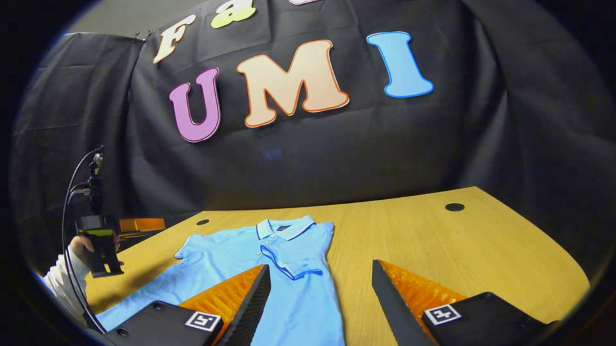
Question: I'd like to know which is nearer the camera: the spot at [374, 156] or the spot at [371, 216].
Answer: the spot at [371, 216]

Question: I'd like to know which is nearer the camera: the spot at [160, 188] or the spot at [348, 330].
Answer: the spot at [348, 330]

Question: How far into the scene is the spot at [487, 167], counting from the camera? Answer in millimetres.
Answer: 519 millimeters

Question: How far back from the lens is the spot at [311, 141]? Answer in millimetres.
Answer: 655 millimeters

